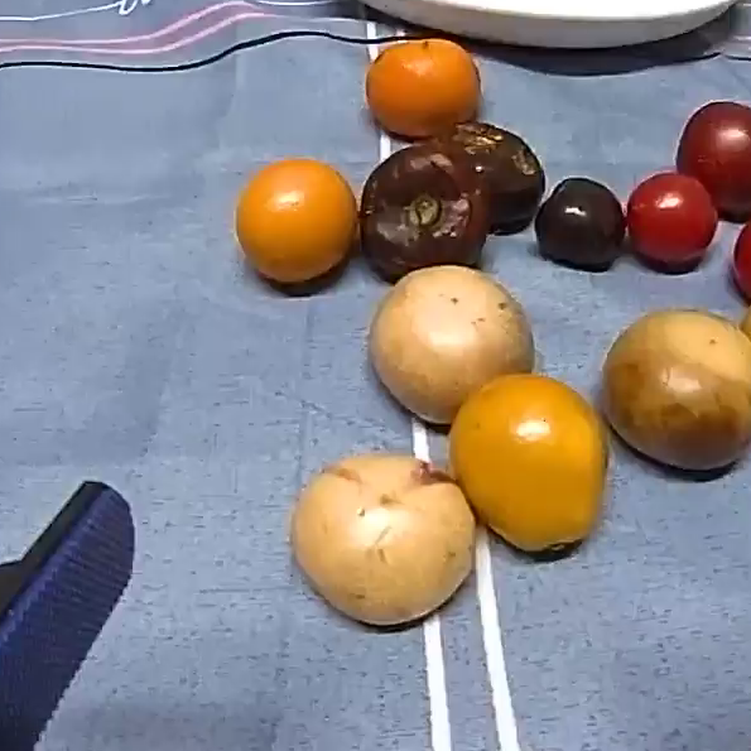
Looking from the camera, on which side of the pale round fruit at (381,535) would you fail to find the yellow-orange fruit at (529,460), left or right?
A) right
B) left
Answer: B
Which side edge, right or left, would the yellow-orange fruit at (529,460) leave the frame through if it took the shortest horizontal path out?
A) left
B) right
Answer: B
